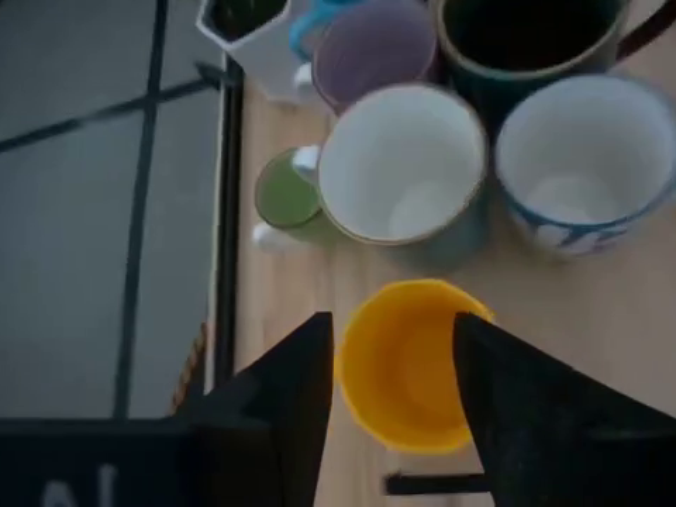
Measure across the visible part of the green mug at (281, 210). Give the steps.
Actual size ≈ 8.7 cm
Endpoints: (261, 171), (300, 246)
Size in pixels = sqrt((300 - 261)^2 + (246 - 171)^2) = 85 px
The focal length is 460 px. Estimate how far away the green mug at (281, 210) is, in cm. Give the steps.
Distance = focal length * actual size / size in pixels = 460 * 8.7 / 85 = 47.1 cm
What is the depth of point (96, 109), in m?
2.143
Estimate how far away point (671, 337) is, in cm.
27.3
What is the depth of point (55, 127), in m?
2.207
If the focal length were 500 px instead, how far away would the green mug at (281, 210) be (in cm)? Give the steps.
Distance = focal length * actual size / size in pixels = 500 * 8.7 / 85 = 51.2 cm
